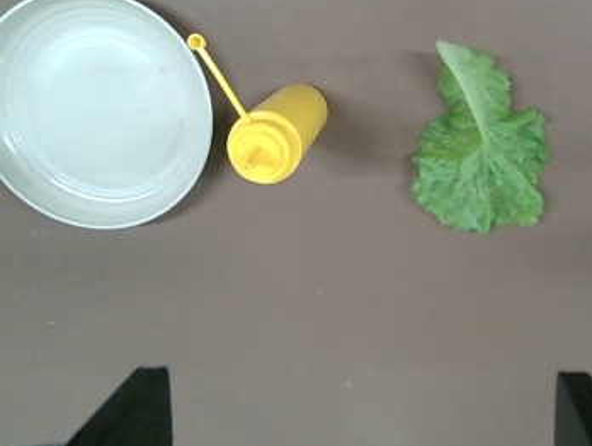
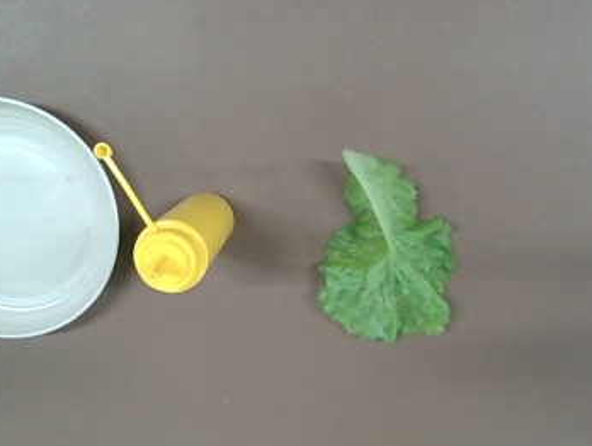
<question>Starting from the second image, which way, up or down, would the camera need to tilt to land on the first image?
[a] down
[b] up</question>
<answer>a</answer>
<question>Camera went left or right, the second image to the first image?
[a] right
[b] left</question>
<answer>b</answer>
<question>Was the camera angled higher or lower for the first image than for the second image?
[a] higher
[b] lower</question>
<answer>b</answer>
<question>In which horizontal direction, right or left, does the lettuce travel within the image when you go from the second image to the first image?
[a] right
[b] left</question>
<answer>a</answer>
